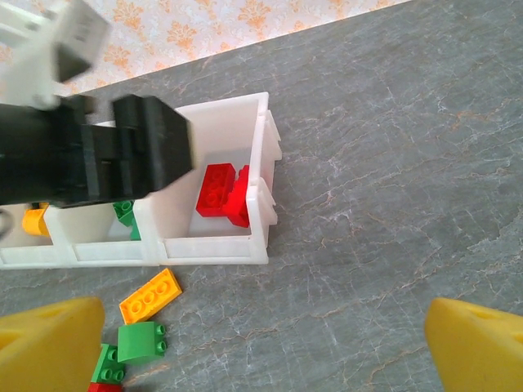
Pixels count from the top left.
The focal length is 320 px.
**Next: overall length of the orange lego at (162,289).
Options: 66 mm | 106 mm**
66 mm

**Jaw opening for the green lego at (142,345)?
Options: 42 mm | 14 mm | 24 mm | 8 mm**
42 mm

